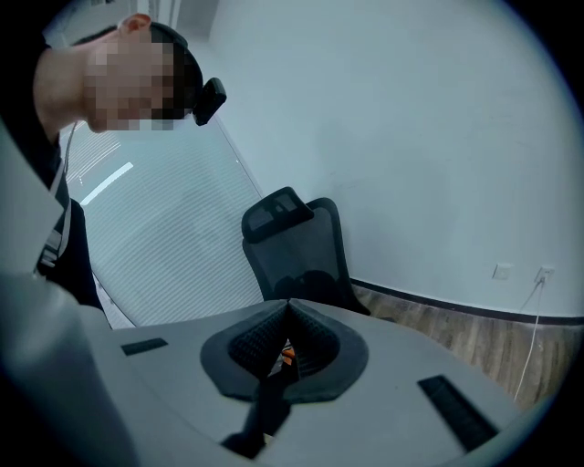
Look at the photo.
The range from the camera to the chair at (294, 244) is 24 inches.
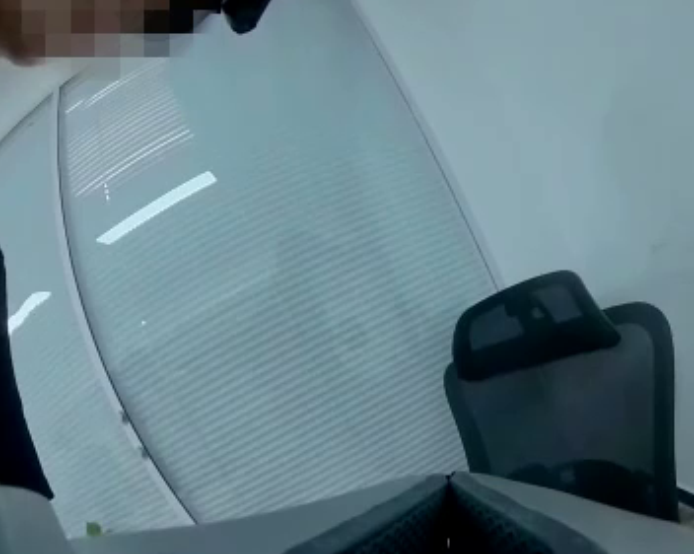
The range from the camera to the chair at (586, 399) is 16 inches.
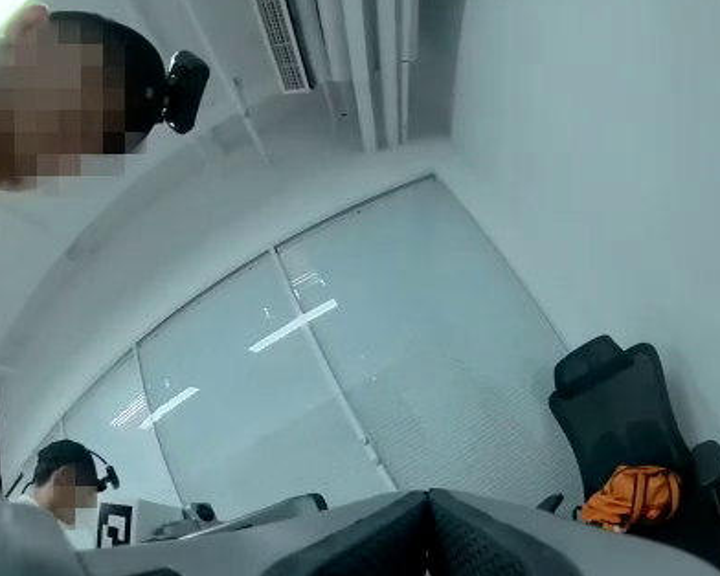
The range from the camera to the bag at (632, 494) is 16 inches.
